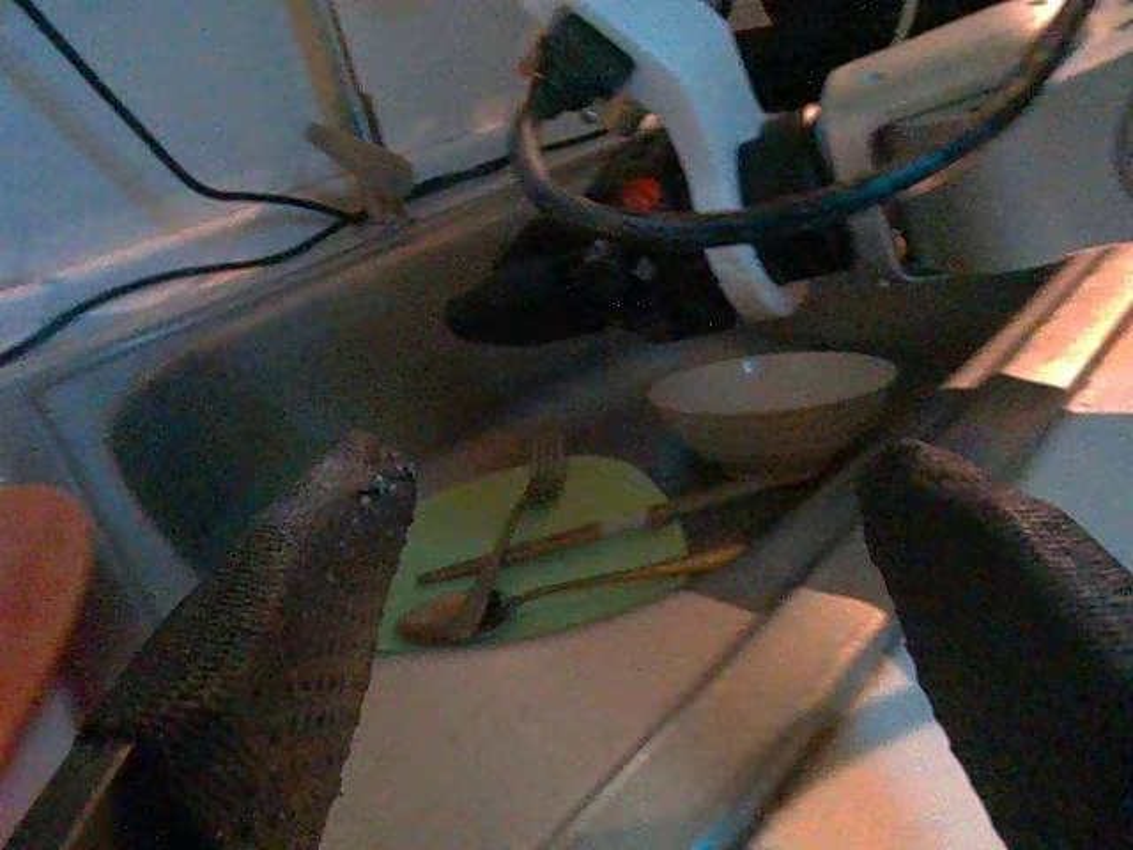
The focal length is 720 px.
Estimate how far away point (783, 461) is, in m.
0.441
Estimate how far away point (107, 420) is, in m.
0.326
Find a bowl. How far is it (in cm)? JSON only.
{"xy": [772, 417], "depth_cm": 42.8}
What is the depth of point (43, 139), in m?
0.408
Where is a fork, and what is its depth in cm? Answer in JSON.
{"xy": [549, 461], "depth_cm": 51.3}
